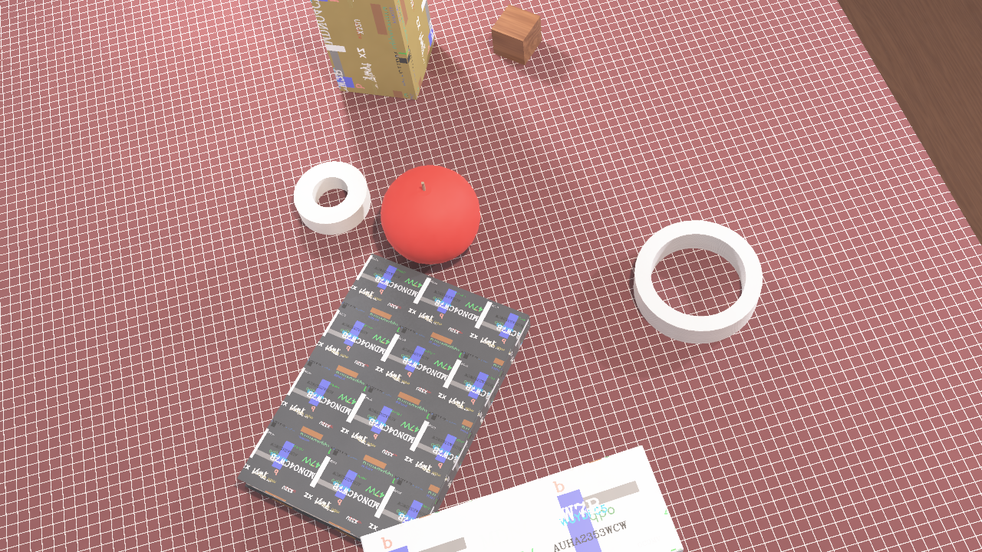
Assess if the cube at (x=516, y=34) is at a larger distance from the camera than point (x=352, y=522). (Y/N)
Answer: Y
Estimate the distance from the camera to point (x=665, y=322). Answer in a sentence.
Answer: The depth is 0.808 m.
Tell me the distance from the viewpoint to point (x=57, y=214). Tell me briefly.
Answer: 0.933 m.
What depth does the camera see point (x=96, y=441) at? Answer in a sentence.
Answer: Its depth is about 0.823 m.
